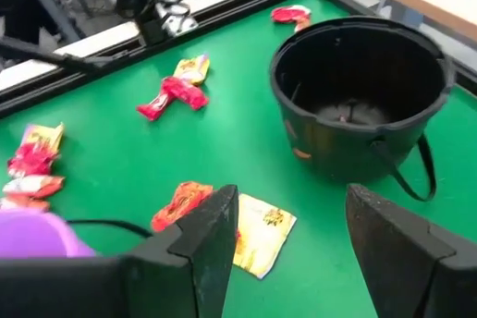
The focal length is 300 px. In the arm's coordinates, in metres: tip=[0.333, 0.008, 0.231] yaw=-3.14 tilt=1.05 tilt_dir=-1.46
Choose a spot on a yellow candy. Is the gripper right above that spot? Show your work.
Yellow candy: pixel (260, 233)
Going straight down, the gripper lands at: (319, 317)
Gap right in the image ≈ -0.057 m
Gap up in the image ≈ 0.085 m
Image right, in the arm's axes = (cos(yaw), sin(yaw)) = (cos(-3.14), sin(-3.14)) = (-1.000, -0.002)
Image up, in the arm's axes = (-sin(yaw), cos(yaw)) = (0.002, -1.000)
Move = gap right · image right + gap up · image up = -0.057 · (-1.000, -0.002) + 0.085 · (0.002, -1.000) = (0.057, -0.085) m
New position = tip + move = (0.333, 0.008) + (0.057, -0.085) = (0.390, -0.077) m
Length of the move = √(0.057² + (-0.085)²) = 0.102 m
Lined up (within 0.02 m)? 0.102 ≥ 0.02, so no
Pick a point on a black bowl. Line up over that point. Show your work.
Black bowl: pixel (357, 87)
Going straight down, the gripper lands at: (319, 317)
Gap right in the image ≈ 0.083 m
Gap up in the image ≈ 0.270 m
Image right, in the arm's axes = (cos(yaw), sin(yaw)) = (cos(-3.14), sin(-3.14)) = (-1.000, -0.002)
Image up, in the arm's axes = (-sin(yaw), cos(yaw)) = (0.002, -1.000)
Move = gap right · image right + gap up · image up = 0.083 · (-1.000, -0.002) + 0.270 · (0.002, -1.000) = (-0.082, -0.270) m
New position = tip + move = (0.333, 0.008) + (-0.082, -0.270) = (0.251, -0.262) m
Length of the move = √((-0.082)² + (-0.270)²) = 0.282 m
Lined up to begin with (within 0.02 m)? 0.282 ≥ 0.02, so no
